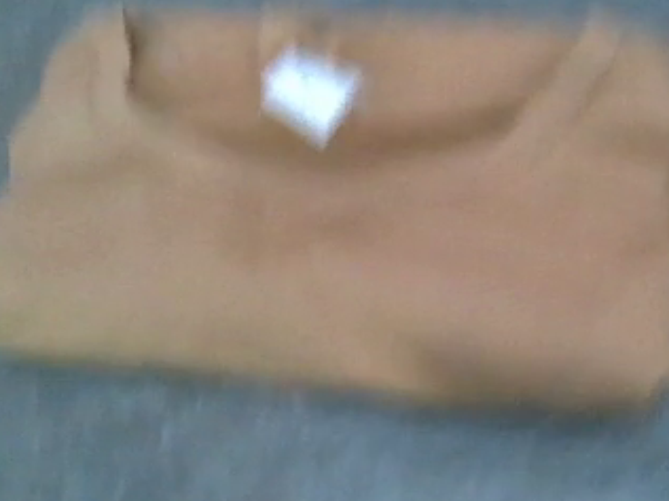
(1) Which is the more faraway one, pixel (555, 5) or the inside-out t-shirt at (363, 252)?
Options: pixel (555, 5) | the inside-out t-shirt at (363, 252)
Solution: pixel (555, 5)
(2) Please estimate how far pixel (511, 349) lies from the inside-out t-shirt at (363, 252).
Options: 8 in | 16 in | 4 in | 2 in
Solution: 2 in
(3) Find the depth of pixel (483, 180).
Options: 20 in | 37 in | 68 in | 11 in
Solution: 11 in
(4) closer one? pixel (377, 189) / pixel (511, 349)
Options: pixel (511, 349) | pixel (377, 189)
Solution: pixel (511, 349)
